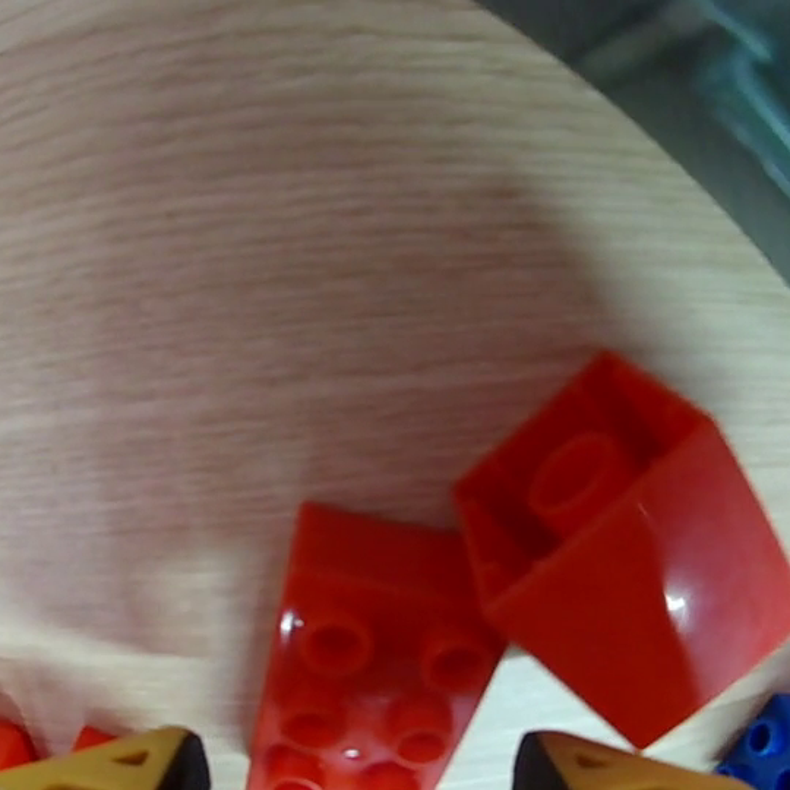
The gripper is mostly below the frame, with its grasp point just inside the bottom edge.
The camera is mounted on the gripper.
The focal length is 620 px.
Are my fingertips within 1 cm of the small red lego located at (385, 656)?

nope

